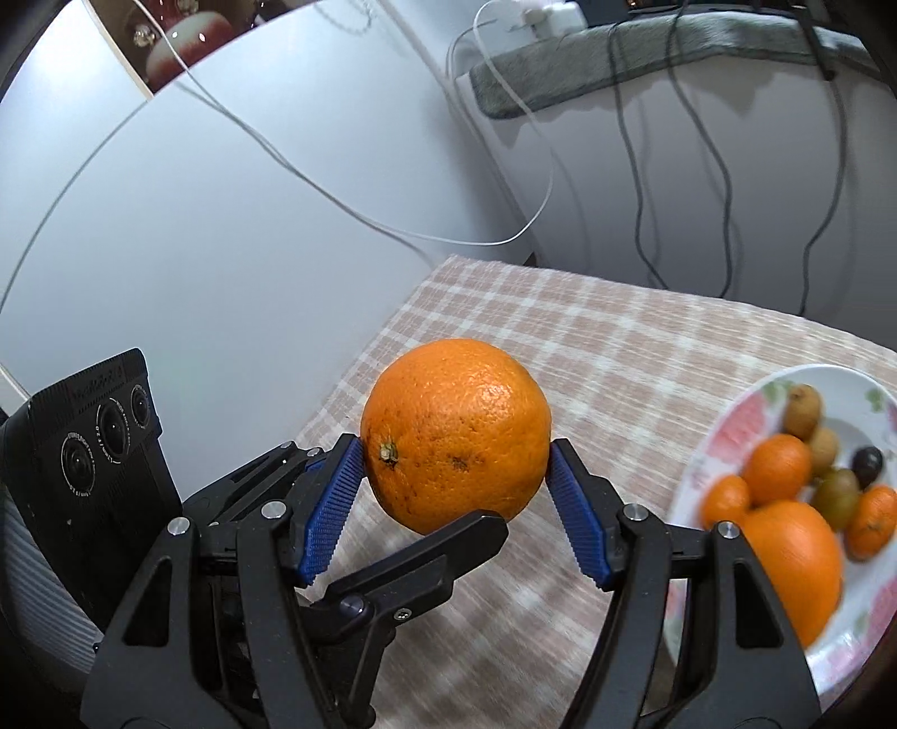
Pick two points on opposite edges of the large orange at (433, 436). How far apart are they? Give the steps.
Physical span: about 6.0 cm
Edges: (364, 448), (550, 417)
Span in the image = sqrt((550 - 364)^2 + (448 - 417)^2) = 189 px
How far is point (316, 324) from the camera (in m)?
0.36
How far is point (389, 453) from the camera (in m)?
0.10
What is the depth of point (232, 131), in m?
0.24
